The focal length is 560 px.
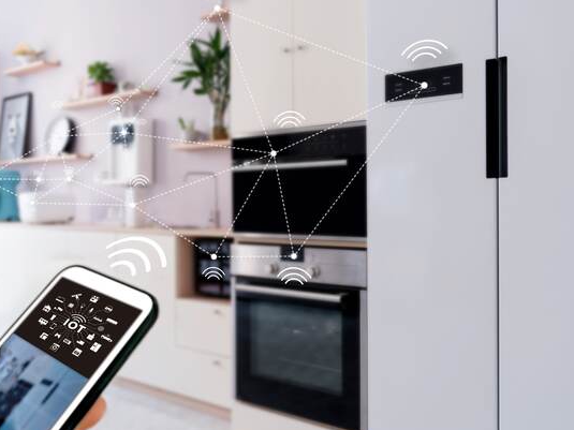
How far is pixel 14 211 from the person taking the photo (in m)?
4.18

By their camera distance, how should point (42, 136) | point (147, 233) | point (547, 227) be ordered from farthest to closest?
point (42, 136), point (147, 233), point (547, 227)

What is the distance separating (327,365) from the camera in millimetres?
1883

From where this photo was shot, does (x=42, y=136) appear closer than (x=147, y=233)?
No

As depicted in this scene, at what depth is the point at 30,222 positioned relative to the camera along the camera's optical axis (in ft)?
11.9

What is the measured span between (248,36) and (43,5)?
9.18ft

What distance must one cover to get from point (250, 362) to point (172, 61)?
6.19 ft

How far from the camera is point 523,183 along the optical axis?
1.34 metres

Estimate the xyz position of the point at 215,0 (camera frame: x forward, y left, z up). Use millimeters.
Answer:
(2969, 384, 1148)

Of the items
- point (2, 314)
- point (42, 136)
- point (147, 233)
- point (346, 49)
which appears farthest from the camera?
point (42, 136)

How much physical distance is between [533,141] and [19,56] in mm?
4013

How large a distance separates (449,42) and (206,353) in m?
1.70

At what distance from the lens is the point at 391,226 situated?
1.57 metres

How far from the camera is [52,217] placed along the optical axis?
143 inches

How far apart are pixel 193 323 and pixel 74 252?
3.09 ft

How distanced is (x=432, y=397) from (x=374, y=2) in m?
1.12

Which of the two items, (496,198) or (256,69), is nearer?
(496,198)

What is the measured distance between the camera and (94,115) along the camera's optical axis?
3.76 meters

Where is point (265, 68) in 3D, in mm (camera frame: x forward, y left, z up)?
(2100, 81, 556)

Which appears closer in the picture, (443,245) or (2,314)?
(443,245)

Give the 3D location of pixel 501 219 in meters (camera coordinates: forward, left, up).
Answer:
(1.37, -0.53, -0.01)

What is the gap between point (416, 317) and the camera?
4.99ft

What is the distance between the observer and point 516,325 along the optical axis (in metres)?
1.36
